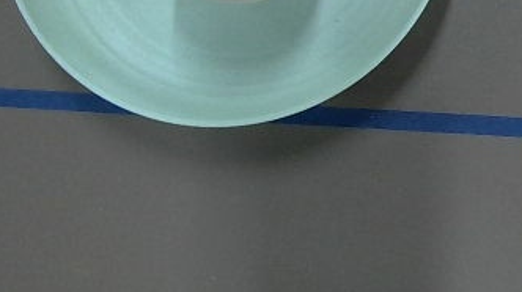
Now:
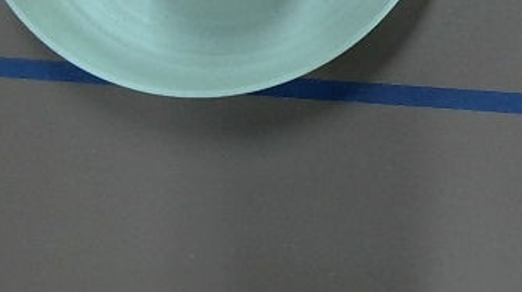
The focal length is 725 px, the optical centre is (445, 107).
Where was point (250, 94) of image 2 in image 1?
[268, 122]
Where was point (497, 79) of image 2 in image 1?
[504, 104]
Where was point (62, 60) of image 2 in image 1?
[87, 92]
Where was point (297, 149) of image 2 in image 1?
[313, 175]
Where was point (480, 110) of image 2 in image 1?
[488, 135]
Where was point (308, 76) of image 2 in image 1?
[324, 104]
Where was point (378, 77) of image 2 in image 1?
[389, 104]
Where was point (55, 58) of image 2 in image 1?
[81, 90]
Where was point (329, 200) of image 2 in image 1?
[344, 223]
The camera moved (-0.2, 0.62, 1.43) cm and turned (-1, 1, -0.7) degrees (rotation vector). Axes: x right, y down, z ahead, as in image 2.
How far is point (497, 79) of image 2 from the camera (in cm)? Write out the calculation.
Same point in image 1: (504, 104)
Lens distortion: small
With the camera's turn undone = (504, 104) rotated by (1, -1, 0.7) degrees = (491, 92)
Parallax in y = 92 - 79 = 13 px
Pixels from centre = 92 - 107 = -15 px
Depth = (focal length * move down - pixels from centre * move ahead) / parallax = (725 * 0.62 - (-15) * 1.43) / 13 = (449.5 - (-21.45)) / 13 = 470.95 / 13 = 36.2 cm
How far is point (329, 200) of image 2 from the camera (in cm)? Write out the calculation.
Same point in image 1: (344, 223)
Lens distortion: small
With the camera's turn undone = (344, 223) rotated by (1, -1, 0.7) degrees = (330, 209)
Parallax in y = 209 - 200 = 9 px, too small to triangulate
Depth ~ 35.8 cm
